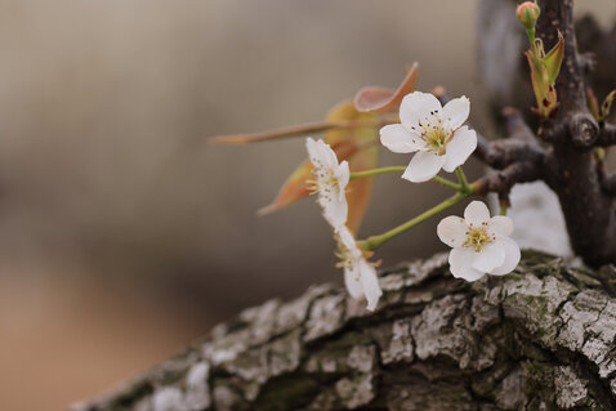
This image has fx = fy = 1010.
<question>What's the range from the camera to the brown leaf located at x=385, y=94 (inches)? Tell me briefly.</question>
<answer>The depth is 15.4 inches.</answer>
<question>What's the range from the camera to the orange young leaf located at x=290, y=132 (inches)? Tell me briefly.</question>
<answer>The depth is 16.2 inches.</answer>
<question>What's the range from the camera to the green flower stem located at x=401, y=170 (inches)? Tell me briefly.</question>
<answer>The depth is 13.9 inches.</answer>
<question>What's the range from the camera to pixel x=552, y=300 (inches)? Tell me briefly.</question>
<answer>The depth is 13.5 inches.</answer>
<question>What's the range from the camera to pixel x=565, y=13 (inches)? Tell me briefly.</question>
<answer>The depth is 13.7 inches.</answer>
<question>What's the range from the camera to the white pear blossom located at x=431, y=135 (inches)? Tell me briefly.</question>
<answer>The depth is 13.0 inches.</answer>
